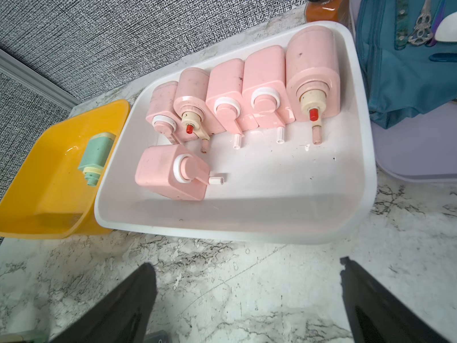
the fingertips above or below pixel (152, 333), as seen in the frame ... above
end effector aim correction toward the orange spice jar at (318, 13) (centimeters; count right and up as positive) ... (8.4, 13.9)
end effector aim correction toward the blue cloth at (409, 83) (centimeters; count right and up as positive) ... (16.8, 7.0)
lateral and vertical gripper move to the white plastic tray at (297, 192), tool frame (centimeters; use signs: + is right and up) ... (6.0, -4.5)
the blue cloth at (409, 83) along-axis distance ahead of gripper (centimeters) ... 15.3
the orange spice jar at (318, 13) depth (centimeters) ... 23.4
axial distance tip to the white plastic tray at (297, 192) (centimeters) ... 13.8
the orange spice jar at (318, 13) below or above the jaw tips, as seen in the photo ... above
